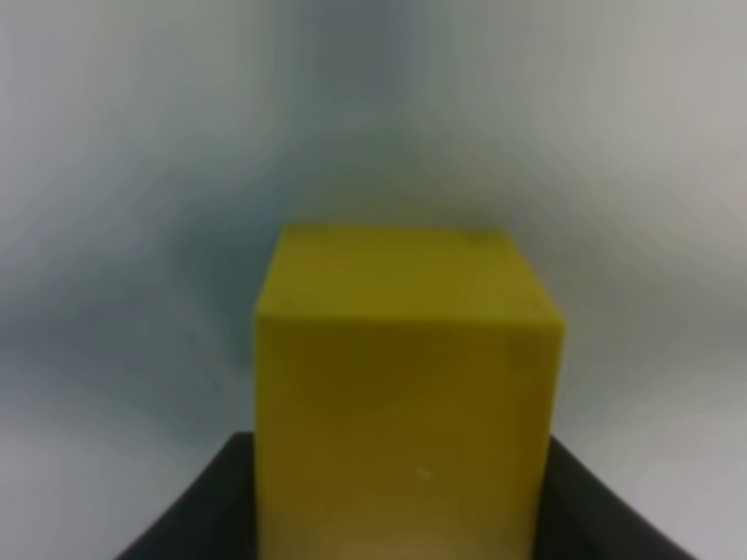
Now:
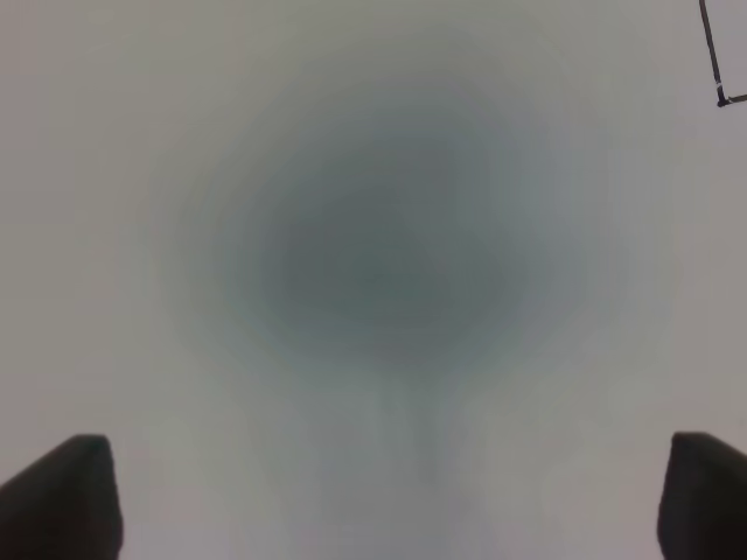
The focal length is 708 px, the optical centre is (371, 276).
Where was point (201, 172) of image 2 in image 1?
out of view
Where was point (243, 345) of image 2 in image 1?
out of view
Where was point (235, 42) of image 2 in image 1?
out of view
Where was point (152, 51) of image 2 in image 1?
out of view
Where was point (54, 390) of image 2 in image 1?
out of view
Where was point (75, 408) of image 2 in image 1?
out of view
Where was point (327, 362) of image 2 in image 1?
out of view
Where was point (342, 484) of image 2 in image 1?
out of view
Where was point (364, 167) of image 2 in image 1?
out of view
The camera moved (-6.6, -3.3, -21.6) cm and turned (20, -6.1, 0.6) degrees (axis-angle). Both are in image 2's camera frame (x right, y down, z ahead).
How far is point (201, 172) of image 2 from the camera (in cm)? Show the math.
In image 1: out of view, so can't triangulate
Estimated depth ≈ 35.4 cm
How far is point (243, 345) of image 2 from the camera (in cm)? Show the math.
In image 1: out of view, so can't triangulate
Estimated depth ≈ 35.5 cm
